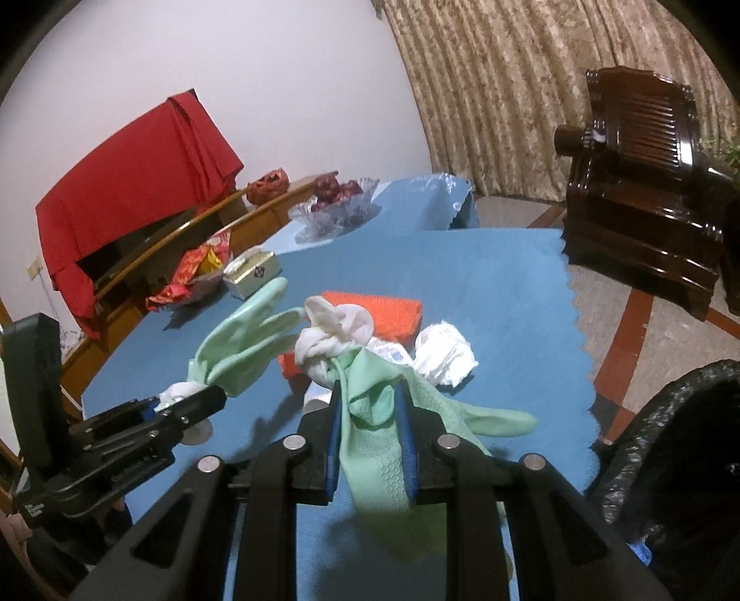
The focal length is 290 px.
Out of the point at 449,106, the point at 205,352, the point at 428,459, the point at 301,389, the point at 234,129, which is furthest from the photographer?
the point at 449,106

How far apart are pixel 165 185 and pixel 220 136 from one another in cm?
37.5

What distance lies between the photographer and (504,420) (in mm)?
140

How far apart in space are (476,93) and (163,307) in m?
2.324

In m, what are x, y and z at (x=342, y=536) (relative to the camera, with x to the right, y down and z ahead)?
(-0.021, 0.171, 0.170)

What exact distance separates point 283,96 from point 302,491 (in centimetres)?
210.4

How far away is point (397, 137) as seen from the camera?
2.044 meters

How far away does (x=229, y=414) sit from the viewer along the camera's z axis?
1.042 ft

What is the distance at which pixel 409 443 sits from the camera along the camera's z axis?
7.9 cm

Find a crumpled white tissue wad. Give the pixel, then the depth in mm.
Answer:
(444, 354), 238 mm

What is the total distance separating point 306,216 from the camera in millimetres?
679

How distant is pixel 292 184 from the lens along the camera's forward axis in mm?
1598

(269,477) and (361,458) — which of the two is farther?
(361,458)

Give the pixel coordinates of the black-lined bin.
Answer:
(671, 439)

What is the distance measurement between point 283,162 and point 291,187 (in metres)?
0.344

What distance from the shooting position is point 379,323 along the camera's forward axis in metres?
0.302

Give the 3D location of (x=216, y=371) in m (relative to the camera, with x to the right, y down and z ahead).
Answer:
(-0.111, 0.041, 0.183)

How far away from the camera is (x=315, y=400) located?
237 mm

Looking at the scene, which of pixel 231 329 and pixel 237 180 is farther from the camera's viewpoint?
pixel 237 180
